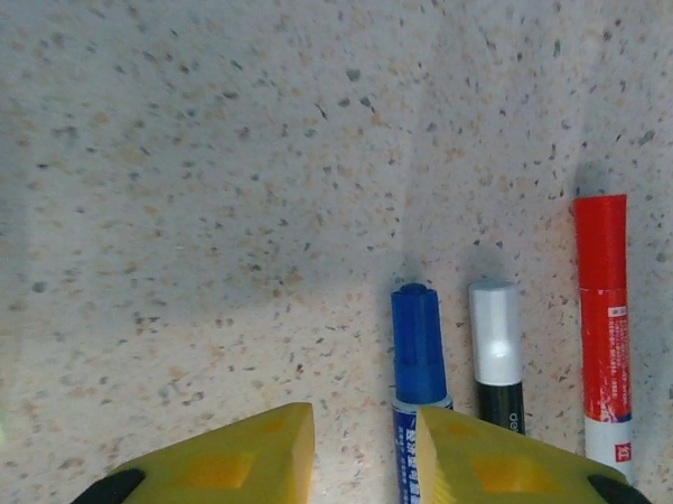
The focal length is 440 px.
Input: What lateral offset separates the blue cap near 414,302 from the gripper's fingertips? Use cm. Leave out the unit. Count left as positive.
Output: -1.4
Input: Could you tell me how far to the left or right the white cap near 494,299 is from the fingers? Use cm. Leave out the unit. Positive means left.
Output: -3.9
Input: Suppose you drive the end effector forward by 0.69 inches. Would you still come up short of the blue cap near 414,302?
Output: Yes
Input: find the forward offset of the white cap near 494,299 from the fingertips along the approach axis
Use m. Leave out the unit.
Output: 0.047
